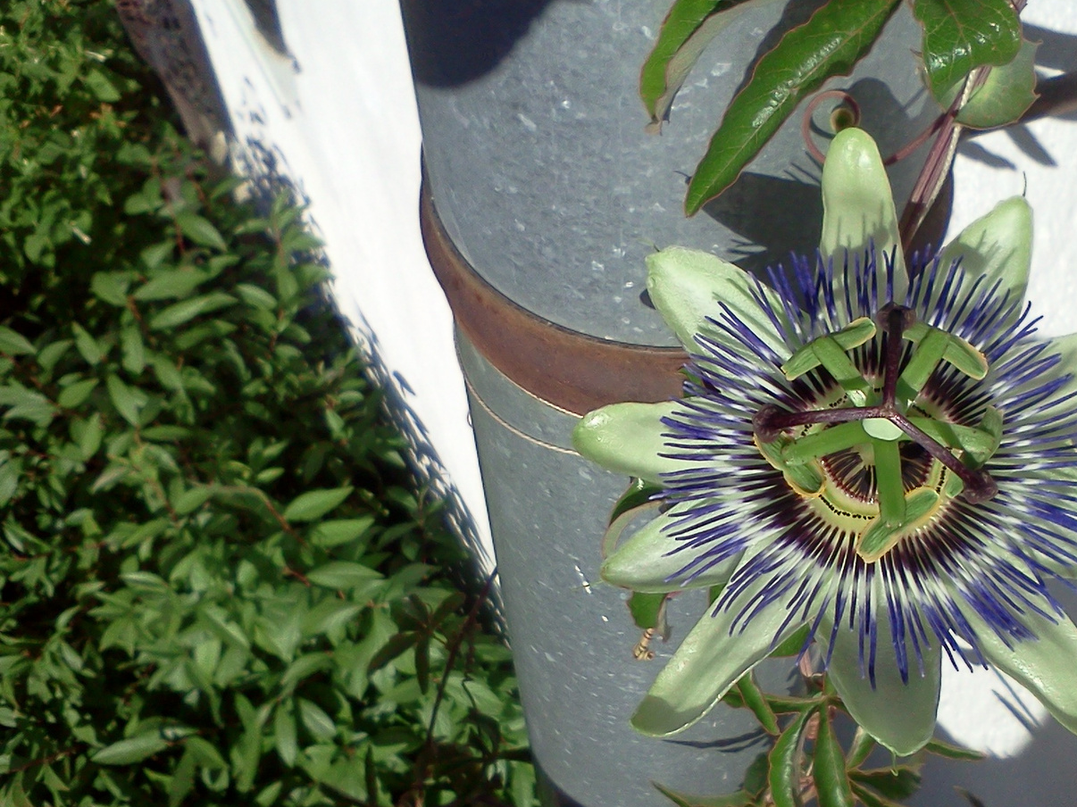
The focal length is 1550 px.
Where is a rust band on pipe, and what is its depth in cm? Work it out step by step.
Pixel: (543, 339)
Edges: (423, 245), (661, 402)
Apparent size = sqrt((661 - 423)^2 + (402 - 245)^2) = 285 px
Physical size: about 4.1 cm
Distance = focal length * physical size / apparent size = 1550 * 4.1 / 285 = 22.3 cm
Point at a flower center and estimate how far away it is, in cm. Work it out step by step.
Pixel: (880, 432)
Edges: (857, 552), (909, 311)
Apparent size = sqrt((909 - 857)^2 + (552 - 311)^2) = 247 px
Physical size: about 3.3 cm
Distance = focal length * physical size / apparent size = 1550 * 3.3 / 247 = 20.7 cm
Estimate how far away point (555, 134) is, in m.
0.197
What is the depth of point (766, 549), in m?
0.230
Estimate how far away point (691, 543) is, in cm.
22.0
